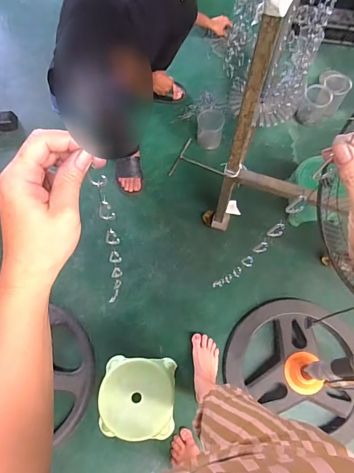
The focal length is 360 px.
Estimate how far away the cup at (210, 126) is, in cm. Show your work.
Edge pixels: (210, 108), (210, 150)
Actual size: about 16.8 cm
Size in pixels = 150 - 108 = 42 px
Depth = focal length * actual size / size in pixels = 360 * 16.8 / 42 = 144.0 cm
